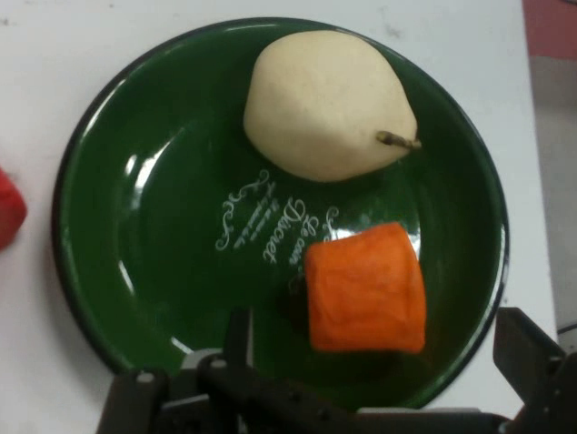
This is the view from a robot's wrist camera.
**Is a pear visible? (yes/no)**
yes

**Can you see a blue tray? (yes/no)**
no

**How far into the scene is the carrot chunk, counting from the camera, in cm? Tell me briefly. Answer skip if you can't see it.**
The carrot chunk sits about 23.5 cm away.

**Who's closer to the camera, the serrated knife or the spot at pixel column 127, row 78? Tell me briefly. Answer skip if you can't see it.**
skip

